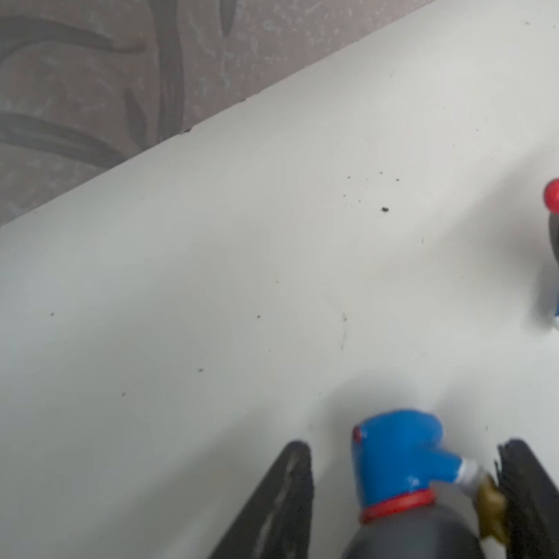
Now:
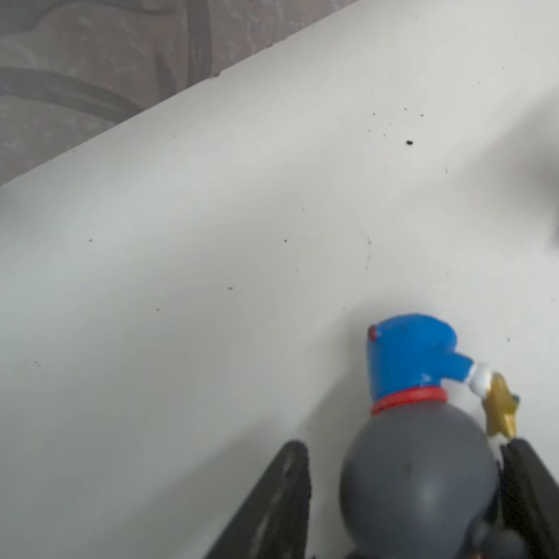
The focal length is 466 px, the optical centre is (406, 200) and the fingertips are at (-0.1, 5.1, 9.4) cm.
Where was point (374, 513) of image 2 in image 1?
out of view
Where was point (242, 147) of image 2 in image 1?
[214, 209]
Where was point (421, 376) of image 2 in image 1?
[409, 480]
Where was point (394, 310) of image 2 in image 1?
[375, 401]
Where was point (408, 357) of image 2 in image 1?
[395, 459]
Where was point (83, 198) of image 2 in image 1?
[44, 264]
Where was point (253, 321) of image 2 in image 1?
[224, 405]
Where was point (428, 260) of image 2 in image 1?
[405, 339]
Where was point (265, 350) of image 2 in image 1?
[237, 438]
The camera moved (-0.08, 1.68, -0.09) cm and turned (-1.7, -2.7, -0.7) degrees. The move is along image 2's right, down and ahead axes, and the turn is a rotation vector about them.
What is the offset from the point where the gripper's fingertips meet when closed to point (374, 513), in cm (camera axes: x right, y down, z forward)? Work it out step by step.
In image 1: out of view, so can't triangulate
Depth ≈ 7.6 cm
Right of the camera ≈ -0.5 cm
Down from the camera ≈ 4.8 cm
From the fingertips = (right, down, depth) - fingertips = (-0.5, 4.8, 7.6) - (-0.1, 5.1, 9.4) = (-0.4, -0.3, -1.8) cm
If I closed now, would that point be between the fingertips? maybe
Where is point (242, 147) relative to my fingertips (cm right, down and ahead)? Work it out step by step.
In image 1: (214, 209)
Lens distortion: small, but non-square pixels can throw off triangulation
Depth ≈ 18.4 cm
Right of the camera = (x - centre x) × depth / focal length = (242 - 406) × 18.4 / 466 = -6.5 cm
Down from the camera = (y - centre y) × depth / focal length = (147 - 200) × 18.4 / 466 = -2.1 cm
From the fingertips = (right, down, depth) - fingertips = (-6.5, -2.1, 18.4) - (-0.1, 5.1, 9.4) = (-6.4, -7.2, 9.0) cm
If I closed now, would that point be between the fingertips? no
